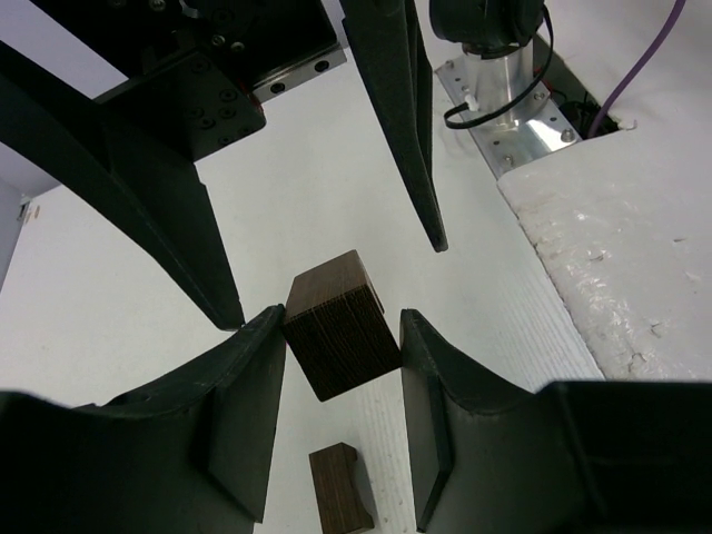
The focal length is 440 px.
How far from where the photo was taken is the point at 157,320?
519mm

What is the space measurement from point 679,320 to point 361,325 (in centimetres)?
29.3

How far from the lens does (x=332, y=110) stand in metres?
0.616

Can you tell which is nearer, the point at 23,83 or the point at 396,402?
the point at 23,83

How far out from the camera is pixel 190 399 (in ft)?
0.246

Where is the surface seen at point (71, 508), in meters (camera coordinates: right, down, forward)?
(-0.032, 0.026, 0.047)

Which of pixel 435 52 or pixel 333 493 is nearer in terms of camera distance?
pixel 333 493

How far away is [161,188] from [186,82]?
0.039 meters

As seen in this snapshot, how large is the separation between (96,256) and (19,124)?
584 mm

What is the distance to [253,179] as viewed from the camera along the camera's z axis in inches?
23.52

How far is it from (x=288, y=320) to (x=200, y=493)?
72 millimetres

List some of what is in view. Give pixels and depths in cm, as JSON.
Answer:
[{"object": "small dark block", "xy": [339, 504], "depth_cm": 30.5}, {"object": "dark brown block", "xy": [339, 339], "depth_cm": 14.7}]

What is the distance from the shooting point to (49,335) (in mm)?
574

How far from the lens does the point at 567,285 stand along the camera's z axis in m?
0.362

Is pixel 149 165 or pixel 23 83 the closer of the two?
pixel 23 83

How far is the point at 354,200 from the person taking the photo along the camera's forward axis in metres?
0.510

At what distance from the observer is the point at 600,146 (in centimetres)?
42.1

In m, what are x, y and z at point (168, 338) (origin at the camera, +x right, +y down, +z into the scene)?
(-0.225, 0.079, 0.498)
